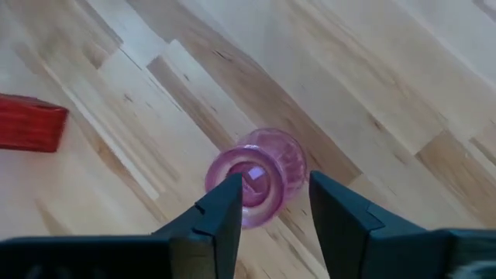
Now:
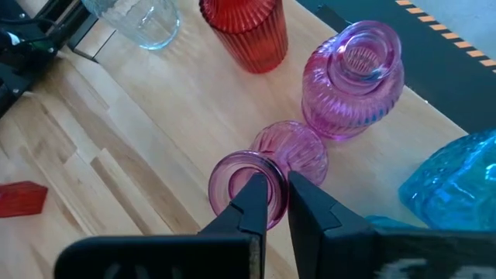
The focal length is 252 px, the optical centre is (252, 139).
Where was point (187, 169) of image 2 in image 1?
[334, 72]
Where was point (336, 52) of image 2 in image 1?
out of view
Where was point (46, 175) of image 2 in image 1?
[65, 88]
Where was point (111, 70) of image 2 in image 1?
out of view
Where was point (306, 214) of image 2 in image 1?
on the gripper
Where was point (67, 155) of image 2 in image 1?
[103, 53]
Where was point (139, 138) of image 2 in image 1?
[242, 21]
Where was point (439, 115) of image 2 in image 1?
out of view
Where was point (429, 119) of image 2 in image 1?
out of view
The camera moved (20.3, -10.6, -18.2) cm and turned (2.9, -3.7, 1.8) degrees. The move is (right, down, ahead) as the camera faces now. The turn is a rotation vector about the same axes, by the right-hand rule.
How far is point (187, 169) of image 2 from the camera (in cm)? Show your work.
In image 1: (334, 72)
Lens distortion: small
Corrected for the turn = (334, 72) rotated by (-2.9, 3.7, -1.8) degrees = (349, 81)
Parallax in x = 349 - 187 = 162 px
Pixels from centre = 349 - 252 = 97 px
Depth = (focal length * move right - pixels from centre * move ahead) / parallax = (252 * 20.3 - 97 * (-18.2)) / 162 = (5115.6 - (-1765.4)) / 162 = 6881 / 162 = 42.5 cm
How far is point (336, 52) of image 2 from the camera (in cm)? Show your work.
In image 1: out of view, so can't triangulate
Depth by eye: about 14.1 cm
